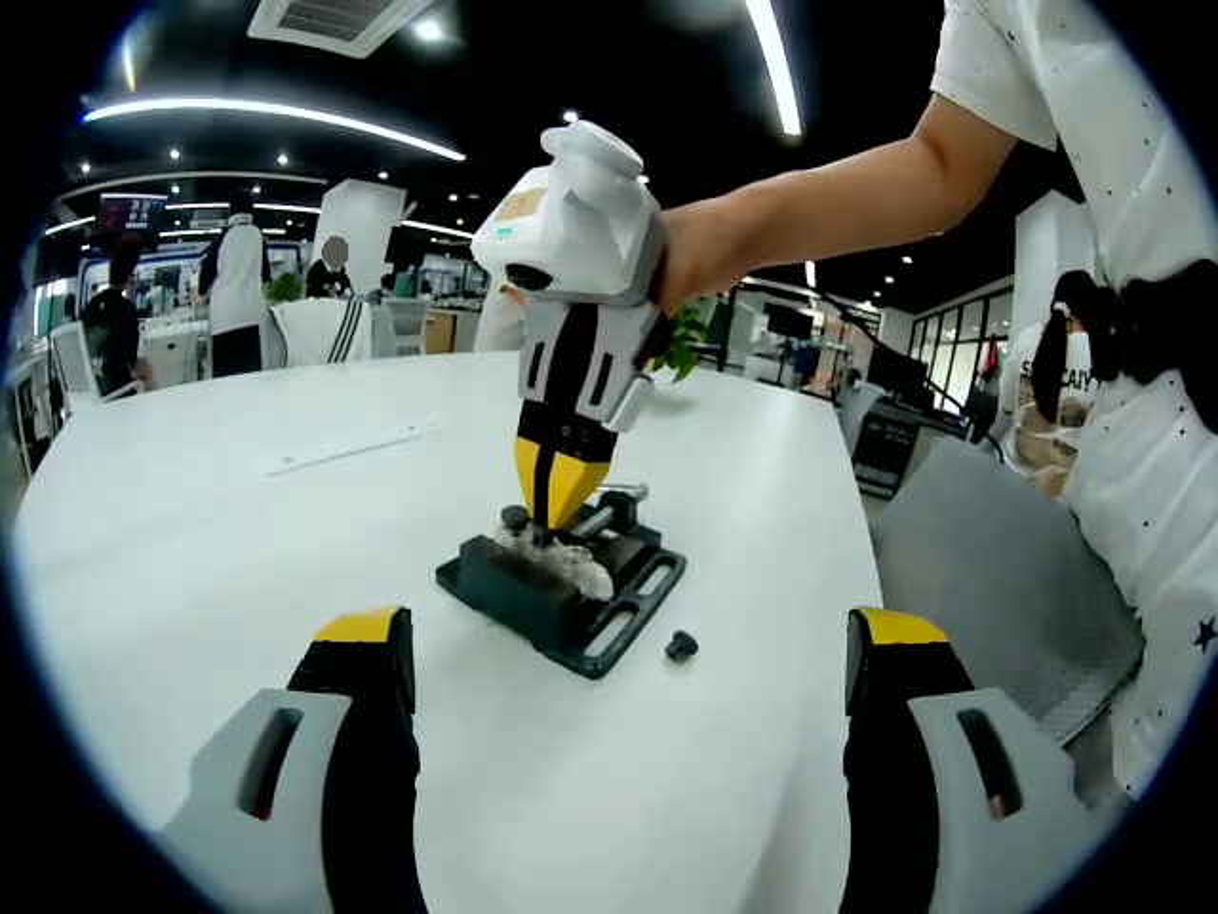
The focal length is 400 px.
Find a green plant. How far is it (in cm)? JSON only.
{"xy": [687, 322], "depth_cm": 81.7}
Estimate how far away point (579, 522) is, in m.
0.326
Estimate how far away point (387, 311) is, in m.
1.043
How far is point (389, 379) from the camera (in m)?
0.789
